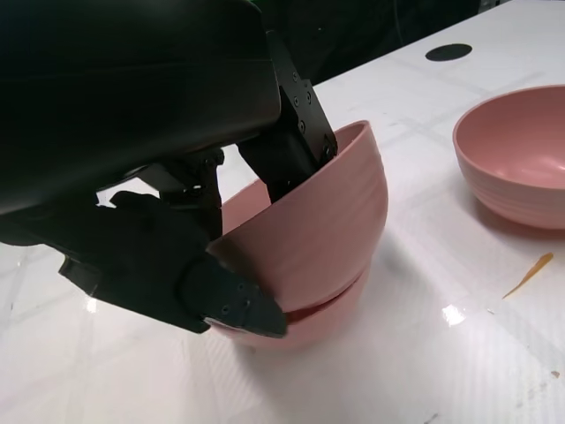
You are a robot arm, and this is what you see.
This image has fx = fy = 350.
**how much further back is the spot at x=270, y=269 compared to the spot at x=151, y=125**
Approx. 6.1 centimeters

**Looking at this photo, what's the depth of the spot at x=23, y=299?**
Approx. 34.0 centimeters

**Camera distance of the spot at x=116, y=393?**
Approx. 23.3 centimeters

**camera to the spot at x=432, y=347 distance pls**
Approx. 19.6 centimeters

**In this picture, how far from the camera is the spot at x=523, y=26?**
Approx. 47.8 centimeters

**Report the point-to-point distance between the spot at x=270, y=269 and the spot at x=432, y=347.**
Approx. 12.6 centimeters

